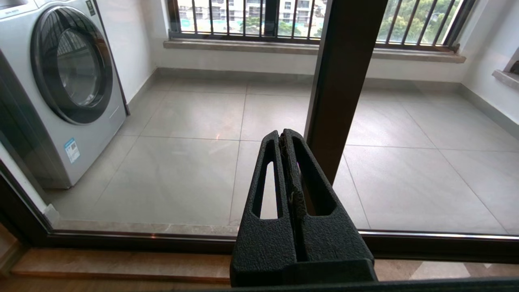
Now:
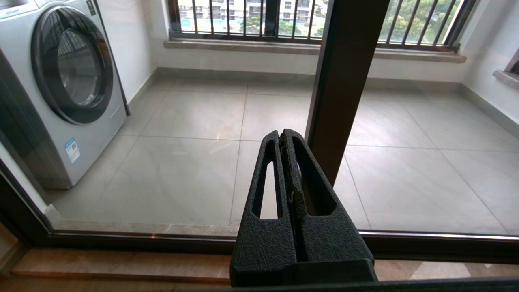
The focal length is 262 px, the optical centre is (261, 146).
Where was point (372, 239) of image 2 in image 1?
[371, 239]
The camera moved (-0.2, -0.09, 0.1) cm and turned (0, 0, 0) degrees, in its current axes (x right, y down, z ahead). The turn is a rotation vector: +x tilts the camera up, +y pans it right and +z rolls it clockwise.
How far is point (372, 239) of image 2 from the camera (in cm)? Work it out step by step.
Match in image 1: (371, 239)
Lens distortion: small
With the camera's turn undone = (371, 239) rotated by (0, 0, 0) degrees = (371, 239)
Parallax in x = 371 - 372 = -1 px, too small to triangulate
Depth by eye ≈ 94.2 cm
